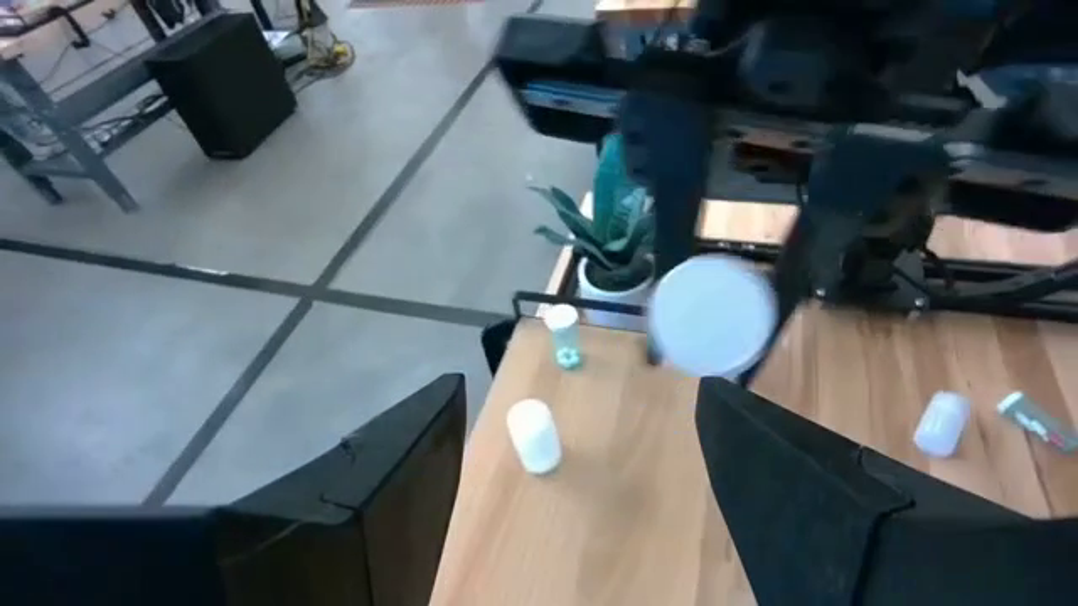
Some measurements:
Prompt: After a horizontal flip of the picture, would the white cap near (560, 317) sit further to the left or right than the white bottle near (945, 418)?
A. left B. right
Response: B

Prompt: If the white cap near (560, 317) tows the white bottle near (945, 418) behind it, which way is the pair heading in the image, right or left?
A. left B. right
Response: A

